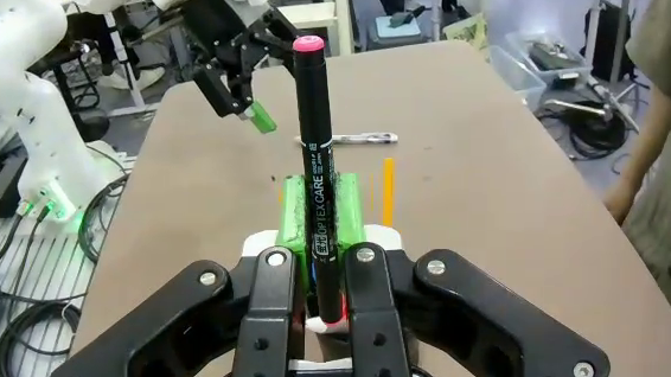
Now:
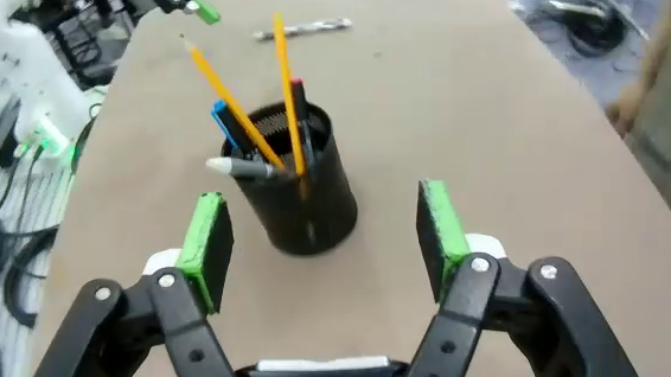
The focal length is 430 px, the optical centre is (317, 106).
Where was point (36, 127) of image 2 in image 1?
[43, 188]
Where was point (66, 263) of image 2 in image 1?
hidden
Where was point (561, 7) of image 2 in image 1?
[565, 106]
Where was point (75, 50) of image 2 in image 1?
[73, 92]
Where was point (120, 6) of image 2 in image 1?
[125, 57]
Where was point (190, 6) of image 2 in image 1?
[247, 112]
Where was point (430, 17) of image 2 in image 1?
[475, 138]
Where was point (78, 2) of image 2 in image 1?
[84, 46]
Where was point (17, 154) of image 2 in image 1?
[20, 211]
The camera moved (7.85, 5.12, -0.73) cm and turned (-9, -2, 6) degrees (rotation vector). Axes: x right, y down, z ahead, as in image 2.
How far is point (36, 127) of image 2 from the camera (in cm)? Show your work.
Match in image 1: (43, 188)
Lens distortion: too large to triangulate
Depth by eye ≈ 70.8 cm
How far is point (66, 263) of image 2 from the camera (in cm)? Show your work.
Match in image 1: hidden, so can't triangulate
Depth by eye ≈ 38.0 cm
